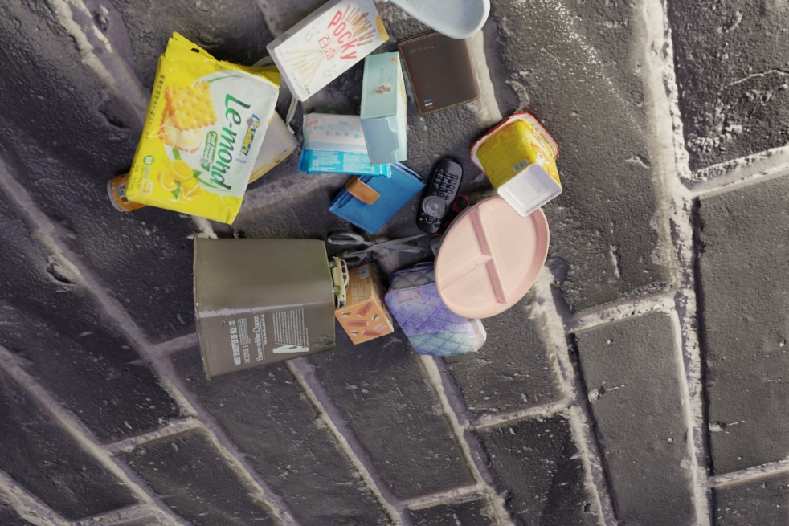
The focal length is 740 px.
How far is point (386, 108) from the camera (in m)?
0.980
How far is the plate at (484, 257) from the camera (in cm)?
123.8
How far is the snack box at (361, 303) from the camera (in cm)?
130.2
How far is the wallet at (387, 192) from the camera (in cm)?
118.7
